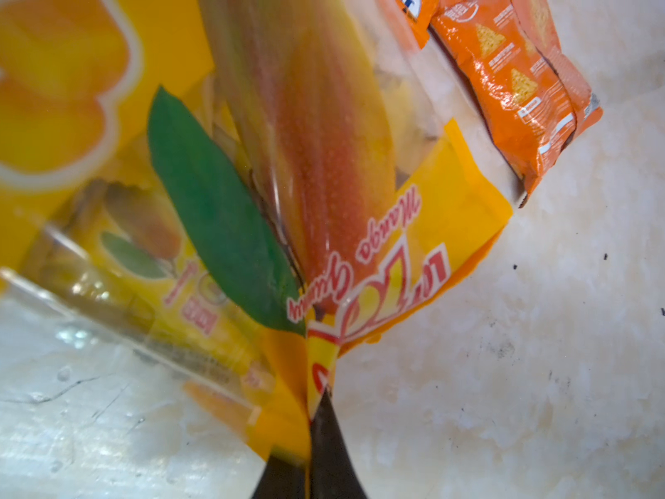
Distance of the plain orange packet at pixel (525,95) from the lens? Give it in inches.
7.1 inches
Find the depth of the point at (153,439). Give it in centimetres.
10.7 centimetres
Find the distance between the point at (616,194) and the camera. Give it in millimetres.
279 millimetres
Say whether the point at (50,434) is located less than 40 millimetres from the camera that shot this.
Nope
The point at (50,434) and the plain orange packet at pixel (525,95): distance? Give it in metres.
0.280 metres
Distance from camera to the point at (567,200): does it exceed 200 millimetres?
Yep
